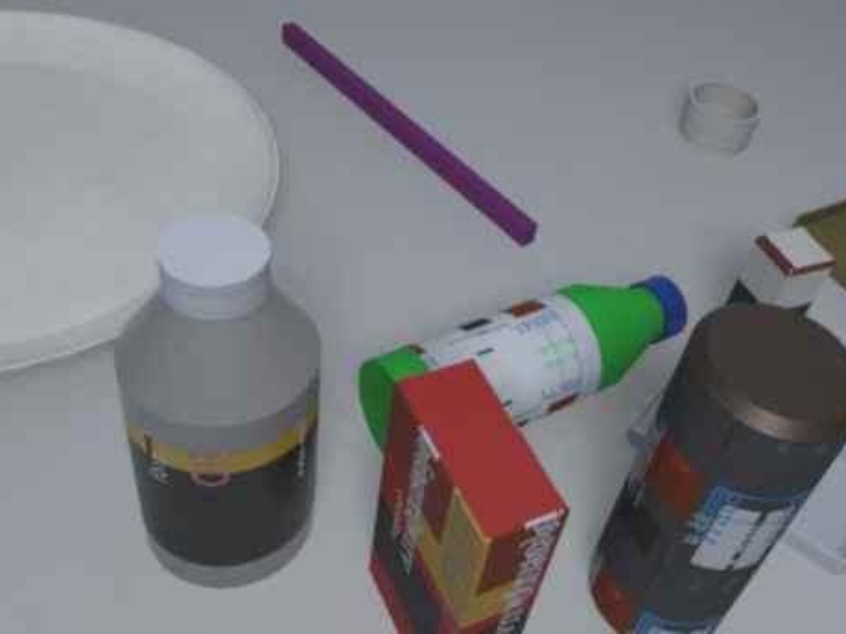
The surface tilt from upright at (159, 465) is 0°.
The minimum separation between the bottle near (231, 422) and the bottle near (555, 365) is 0.03 m.
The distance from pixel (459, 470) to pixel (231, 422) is 0.07 m.
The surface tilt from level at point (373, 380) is 90°.
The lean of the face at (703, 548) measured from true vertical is 0°.
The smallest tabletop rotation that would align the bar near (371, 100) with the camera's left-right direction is 52°.
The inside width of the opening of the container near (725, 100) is 0.04 m.
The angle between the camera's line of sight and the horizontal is 45°.
